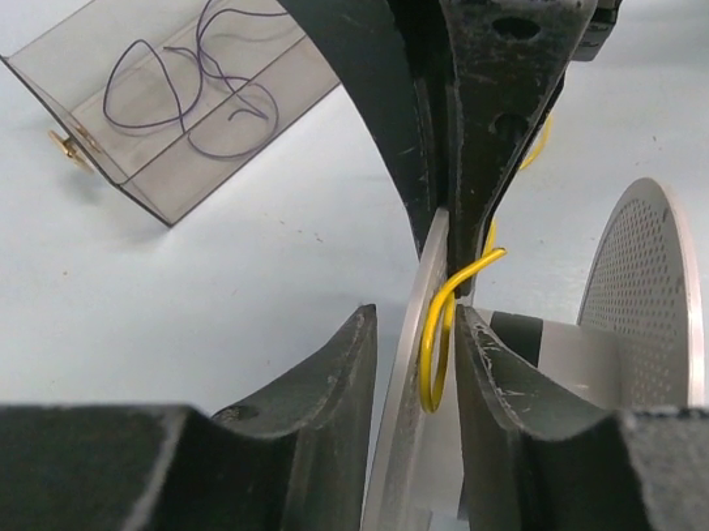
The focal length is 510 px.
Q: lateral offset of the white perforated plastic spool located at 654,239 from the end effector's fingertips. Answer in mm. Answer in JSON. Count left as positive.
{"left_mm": -66}

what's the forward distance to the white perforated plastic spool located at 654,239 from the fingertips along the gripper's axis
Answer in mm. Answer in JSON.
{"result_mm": 11}

